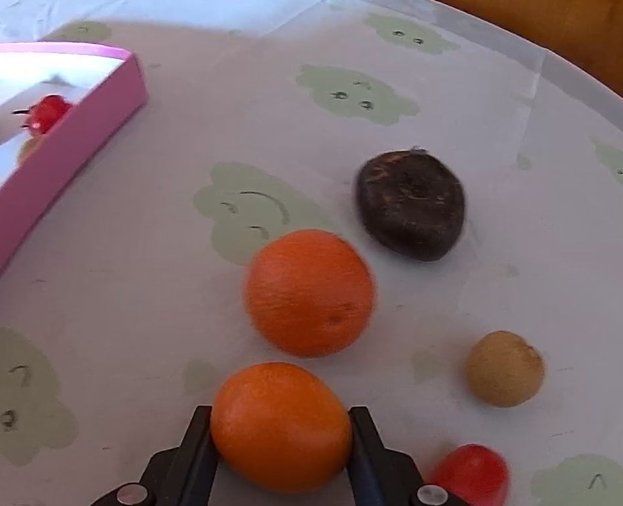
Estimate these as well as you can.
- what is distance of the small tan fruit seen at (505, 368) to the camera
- about 117 millimetres
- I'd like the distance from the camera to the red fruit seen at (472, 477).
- about 98 millimetres
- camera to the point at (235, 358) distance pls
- about 131 millimetres
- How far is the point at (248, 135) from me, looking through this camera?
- about 186 millimetres
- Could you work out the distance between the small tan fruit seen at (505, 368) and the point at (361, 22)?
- about 245 millimetres
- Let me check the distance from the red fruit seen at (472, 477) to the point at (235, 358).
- about 85 millimetres
